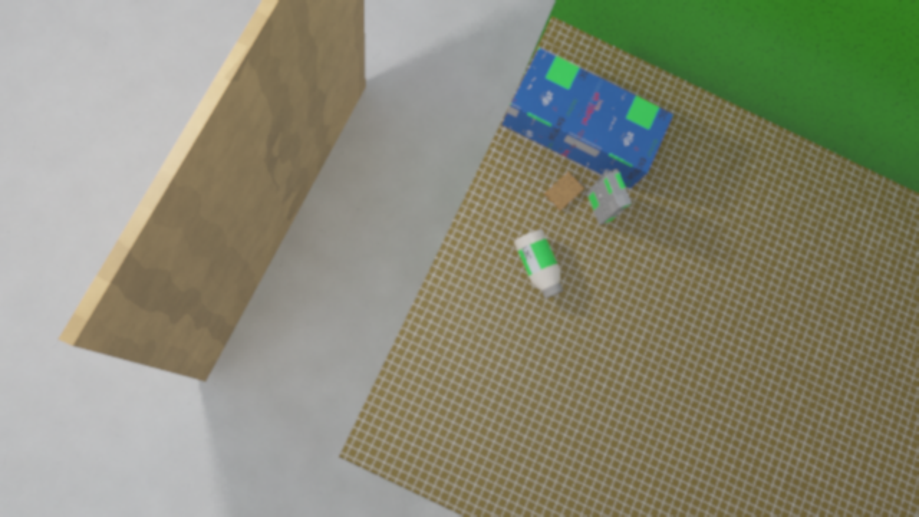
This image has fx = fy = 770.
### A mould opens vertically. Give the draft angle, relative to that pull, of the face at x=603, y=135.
90°

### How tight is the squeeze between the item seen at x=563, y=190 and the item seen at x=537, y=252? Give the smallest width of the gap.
54 mm

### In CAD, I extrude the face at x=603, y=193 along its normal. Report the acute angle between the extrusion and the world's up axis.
90°

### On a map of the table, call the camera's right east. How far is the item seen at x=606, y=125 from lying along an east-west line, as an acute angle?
26°

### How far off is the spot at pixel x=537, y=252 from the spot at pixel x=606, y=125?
221 mm

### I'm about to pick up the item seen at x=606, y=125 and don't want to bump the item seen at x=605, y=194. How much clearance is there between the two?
24 mm

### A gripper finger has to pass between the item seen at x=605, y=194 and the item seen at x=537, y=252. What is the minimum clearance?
98 mm

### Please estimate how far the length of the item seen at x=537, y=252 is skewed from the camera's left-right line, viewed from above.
67°

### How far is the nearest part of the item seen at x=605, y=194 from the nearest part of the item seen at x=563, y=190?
7 mm

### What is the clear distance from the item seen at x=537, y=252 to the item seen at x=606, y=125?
138 mm

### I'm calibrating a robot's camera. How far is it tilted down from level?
76°

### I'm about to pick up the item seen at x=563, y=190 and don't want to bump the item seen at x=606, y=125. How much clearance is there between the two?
24 mm

